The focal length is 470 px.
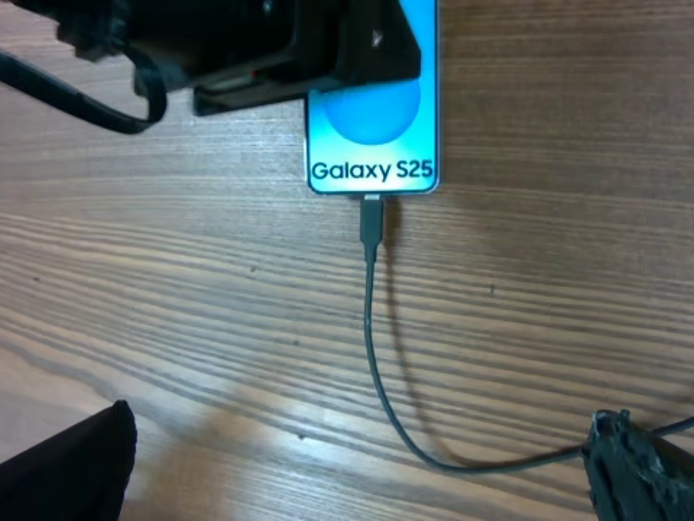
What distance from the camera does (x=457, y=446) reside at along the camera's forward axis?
0.263 metres

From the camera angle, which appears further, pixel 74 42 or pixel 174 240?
pixel 174 240

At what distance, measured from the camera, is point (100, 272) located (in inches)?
13.83

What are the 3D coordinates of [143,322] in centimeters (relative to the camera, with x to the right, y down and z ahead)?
(-14.5, 4.4, 34.0)

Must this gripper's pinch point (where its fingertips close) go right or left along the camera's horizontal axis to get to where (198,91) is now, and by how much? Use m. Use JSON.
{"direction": "left", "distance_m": 0.062}

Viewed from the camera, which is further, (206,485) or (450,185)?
(206,485)

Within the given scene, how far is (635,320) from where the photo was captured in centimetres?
22.4

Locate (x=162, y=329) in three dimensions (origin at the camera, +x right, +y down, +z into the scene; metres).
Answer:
(-0.130, 0.049, 0.334)

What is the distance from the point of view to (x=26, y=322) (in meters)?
0.386

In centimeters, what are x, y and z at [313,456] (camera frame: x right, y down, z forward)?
(-2.1, 12.5, 29.9)

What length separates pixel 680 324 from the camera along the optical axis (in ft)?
0.710

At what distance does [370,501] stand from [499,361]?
0.122m

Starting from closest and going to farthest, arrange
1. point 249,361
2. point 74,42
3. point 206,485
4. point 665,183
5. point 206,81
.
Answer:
point 74,42 → point 206,81 → point 665,183 → point 249,361 → point 206,485

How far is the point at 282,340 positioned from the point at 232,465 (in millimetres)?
101

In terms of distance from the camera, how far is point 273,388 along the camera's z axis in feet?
1.000

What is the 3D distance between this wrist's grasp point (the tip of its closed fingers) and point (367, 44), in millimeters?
142

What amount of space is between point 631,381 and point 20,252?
436 mm

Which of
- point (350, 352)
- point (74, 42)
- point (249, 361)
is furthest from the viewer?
point (249, 361)

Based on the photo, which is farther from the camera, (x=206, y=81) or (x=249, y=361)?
(x=249, y=361)

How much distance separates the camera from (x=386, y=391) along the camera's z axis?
10.86 inches

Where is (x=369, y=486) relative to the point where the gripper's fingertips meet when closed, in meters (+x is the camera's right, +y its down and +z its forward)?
(0.011, 0.104, 0.192)

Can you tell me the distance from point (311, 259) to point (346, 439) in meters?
0.113

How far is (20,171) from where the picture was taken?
0.372 m

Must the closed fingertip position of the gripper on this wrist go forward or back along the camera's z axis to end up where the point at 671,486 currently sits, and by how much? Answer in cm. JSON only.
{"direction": "back", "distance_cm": 2.6}

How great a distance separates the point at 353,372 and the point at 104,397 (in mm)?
209

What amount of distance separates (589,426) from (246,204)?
232 mm

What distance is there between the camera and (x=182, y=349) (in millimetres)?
330
